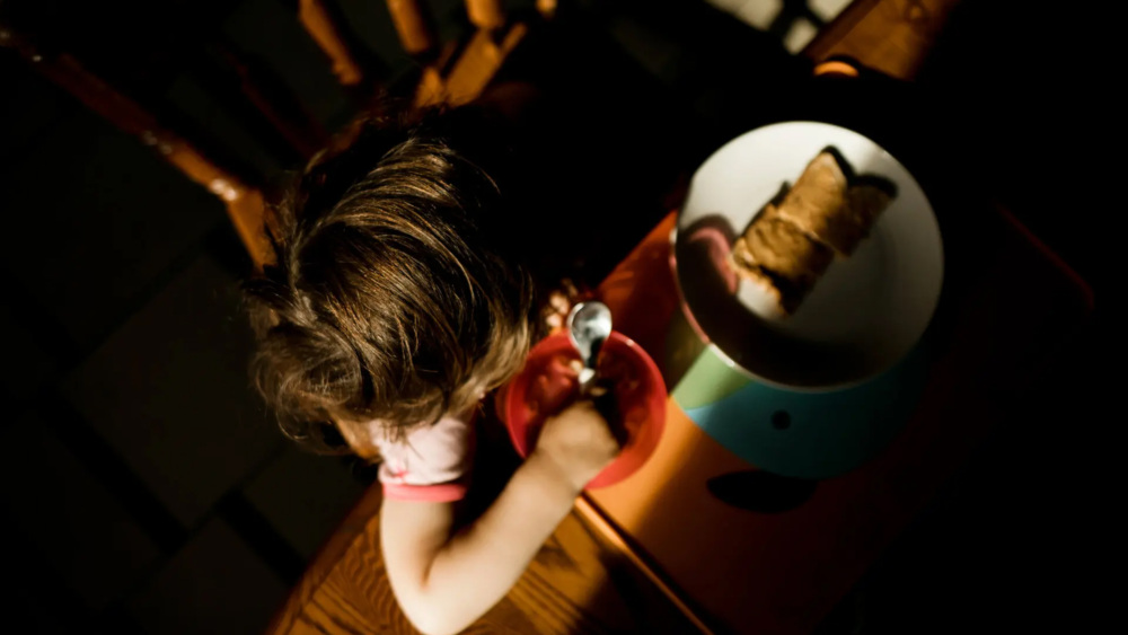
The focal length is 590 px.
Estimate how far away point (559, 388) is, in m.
0.62
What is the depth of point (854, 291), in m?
0.60
